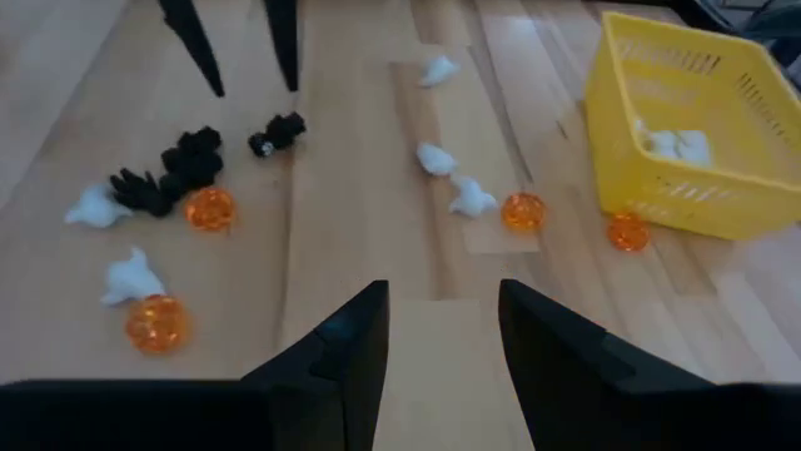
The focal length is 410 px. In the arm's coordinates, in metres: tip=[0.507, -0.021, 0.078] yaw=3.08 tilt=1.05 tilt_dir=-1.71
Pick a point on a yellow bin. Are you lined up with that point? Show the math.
Yellow bin: at (685, 79)
Going straight down, the gripper lands at: (406, 391)
Offset right in the image ≈ 0.205 m
Offset up in the image ≈ 0.221 m
Image right, in the arm's axes = (cos(yaw), sin(yaw)) = (cos(3.08), sin(3.08)) = (-0.998, 0.062)
Image up, in the arm's axes = (-sin(yaw), cos(yaw)) = (-0.062, -0.998)
Move = offset right * image right + offset up * image up = 0.205 * (-0.998, 0.062) + 0.221 * (-0.062, -0.998) = (-0.218, -0.208) m
Target = tip + move = (0.507, -0.021) + (-0.218, -0.208) = (0.289, -0.229) m
Distance to move = sqrt((-0.218)^2 + (-0.208)^2) = 0.301 m
Lined up (within 0.02 m)? 0.301 >= 0.02, so no
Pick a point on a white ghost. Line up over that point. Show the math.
White ghost: at (132, 281)
Going straight down, the gripper lands at: (406, 391)
Offset right in the image ≈ -0.120 m
Offset up in the image ≈ 0.036 m
Image right, in the arm's axes = (cos(yaw), sin(yaw)) = (cos(3.08), sin(3.08)) = (-0.998, 0.062)
Image up, in the arm's axes = (-sin(yaw), cos(yaw)) = (-0.062, -0.998)
Move = offset right * image right + offset up * image up = -0.120 * (-0.998, 0.062) + 0.036 * (-0.062, -0.998) = (0.118, -0.043) m
Target = tip + move = (0.507, -0.021) + (0.118, -0.043) = (0.625, -0.064) m
Distance to move = sqrt(0.118^2 + (-0.043)^2) = 0.126 m
Lined up already (within 0.02 m)? 0.126 >= 0.02, so no
